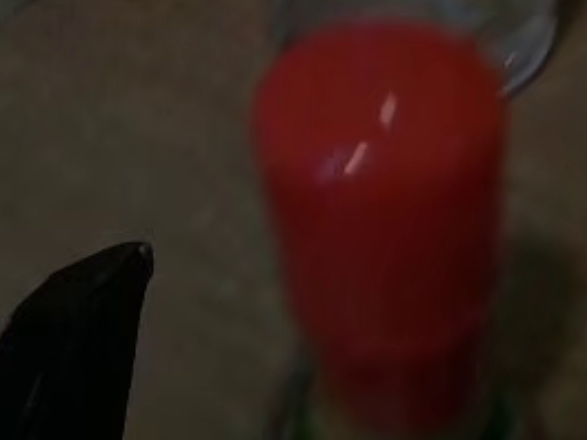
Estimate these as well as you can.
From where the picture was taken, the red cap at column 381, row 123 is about 3.1 inches away.
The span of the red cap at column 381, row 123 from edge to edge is 0.9 inches.
